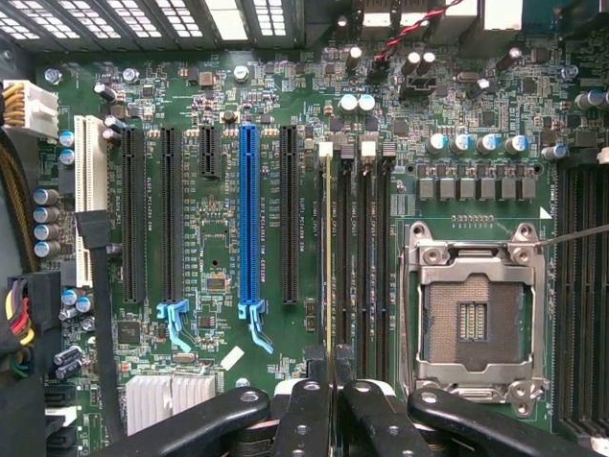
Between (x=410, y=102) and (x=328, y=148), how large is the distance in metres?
0.06

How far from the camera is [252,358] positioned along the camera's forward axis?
201 mm

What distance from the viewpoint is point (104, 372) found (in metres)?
0.20

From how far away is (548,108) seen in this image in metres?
0.20

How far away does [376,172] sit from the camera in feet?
0.64

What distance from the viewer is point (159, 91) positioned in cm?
20.0

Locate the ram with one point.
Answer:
(329, 265)

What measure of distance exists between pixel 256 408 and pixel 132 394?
130 millimetres

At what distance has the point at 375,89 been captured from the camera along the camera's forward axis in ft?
0.65

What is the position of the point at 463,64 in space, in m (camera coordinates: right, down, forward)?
(0.083, -0.085, 0.197)

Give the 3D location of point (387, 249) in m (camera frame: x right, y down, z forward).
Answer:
(0.043, 0.011, 0.197)

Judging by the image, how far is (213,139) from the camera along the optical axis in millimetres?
192

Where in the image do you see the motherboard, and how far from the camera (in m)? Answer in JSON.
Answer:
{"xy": [219, 315], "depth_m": 0.201}

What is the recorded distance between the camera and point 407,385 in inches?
7.74

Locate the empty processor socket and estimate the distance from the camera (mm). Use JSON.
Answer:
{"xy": [473, 319], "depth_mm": 195}

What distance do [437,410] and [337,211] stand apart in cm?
11.6
